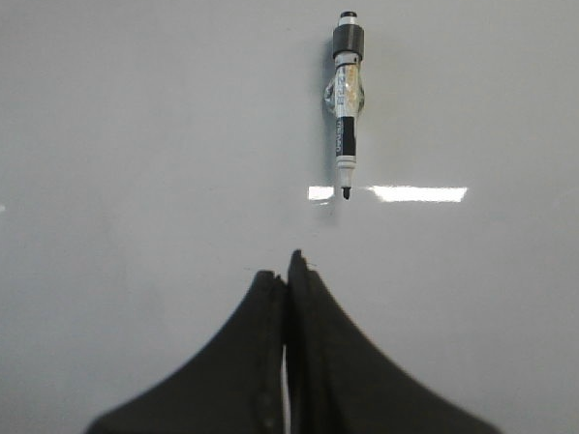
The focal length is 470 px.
Input: What depth does the camera see the point at column 15, row 89 at (cm)?
Output: approx. 35.7 cm
Input: Compute the depth of the point at column 8, row 374 in camera coordinates. Report lengths in cm.
Output: approx. 35.3 cm
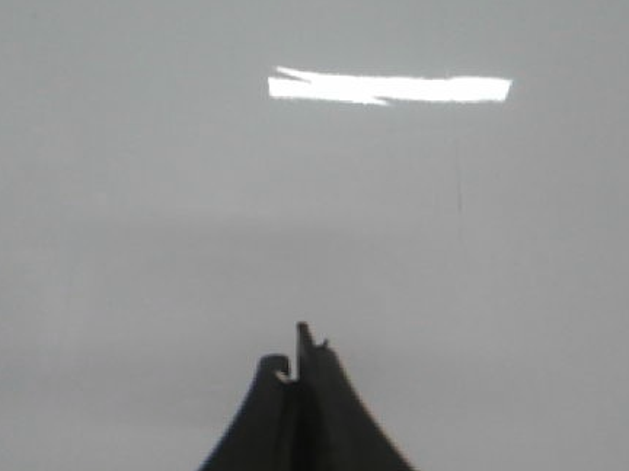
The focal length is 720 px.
Input: What depth does the camera see the point at column 286, row 103 at (cm)?
Output: approx. 34.5 cm
Input: Compute the depth of the point at column 532, row 183 in camera coordinates. Report lengths in cm.
Output: approx. 35.0 cm
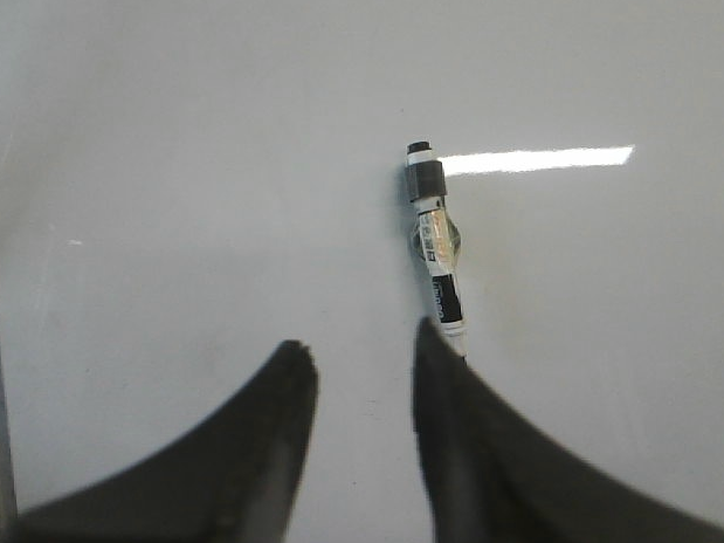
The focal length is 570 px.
Input: What depth does the camera see the point at column 53, row 277 at (cm)?
Output: approx. 38.0 cm
Input: Compute the depth of the point at column 653, row 281 in camera coordinates. Report lengths in cm.
Output: approx. 35.8 cm
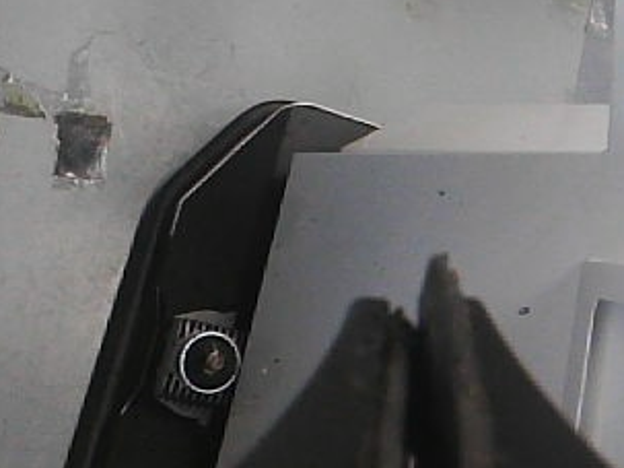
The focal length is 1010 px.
Input: What depth does the camera see the point at column 147, row 139 at (cm)?
Output: approx. 106.0 cm
Input: Compute the depth of the point at column 246, row 106 in camera coordinates. Report lengths in cm.
Output: approx. 109.9 cm
